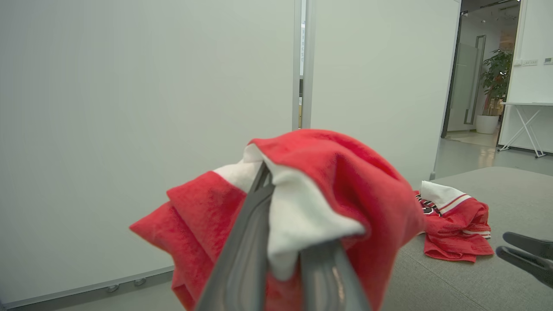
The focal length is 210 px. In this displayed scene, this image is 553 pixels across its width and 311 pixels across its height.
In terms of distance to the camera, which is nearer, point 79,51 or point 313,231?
point 313,231

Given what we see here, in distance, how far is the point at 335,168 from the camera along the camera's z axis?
0.260 feet

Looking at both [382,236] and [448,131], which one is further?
[448,131]

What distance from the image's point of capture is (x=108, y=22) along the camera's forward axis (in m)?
0.531

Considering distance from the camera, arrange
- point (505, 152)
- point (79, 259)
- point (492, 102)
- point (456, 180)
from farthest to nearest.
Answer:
point (492, 102) → point (505, 152) → point (456, 180) → point (79, 259)

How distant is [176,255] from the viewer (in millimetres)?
95

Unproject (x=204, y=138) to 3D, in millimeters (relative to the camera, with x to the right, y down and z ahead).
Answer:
(-240, -34, 699)

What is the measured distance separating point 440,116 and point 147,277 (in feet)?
5.405

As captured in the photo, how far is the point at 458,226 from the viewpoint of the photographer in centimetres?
41.6

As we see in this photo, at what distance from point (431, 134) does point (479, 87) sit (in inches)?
157.41

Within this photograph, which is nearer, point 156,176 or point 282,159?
point 282,159

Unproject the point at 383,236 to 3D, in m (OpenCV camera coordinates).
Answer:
(0.037, 0.030, 0.072)

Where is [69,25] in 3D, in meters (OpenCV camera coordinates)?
(-0.520, -0.309, 0.496)

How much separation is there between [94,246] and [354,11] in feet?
4.042

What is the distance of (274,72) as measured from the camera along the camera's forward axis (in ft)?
2.492

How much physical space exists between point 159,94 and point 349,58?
0.725 metres

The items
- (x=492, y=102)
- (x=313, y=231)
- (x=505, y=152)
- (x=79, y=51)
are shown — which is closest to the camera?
(x=313, y=231)

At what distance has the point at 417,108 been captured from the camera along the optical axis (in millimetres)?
1117

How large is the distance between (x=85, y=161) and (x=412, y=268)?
85.8 cm

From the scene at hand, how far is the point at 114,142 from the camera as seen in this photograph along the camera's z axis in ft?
1.946

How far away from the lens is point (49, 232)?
563mm

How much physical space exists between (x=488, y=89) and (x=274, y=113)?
4.965 meters

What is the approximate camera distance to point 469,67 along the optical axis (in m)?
3.614
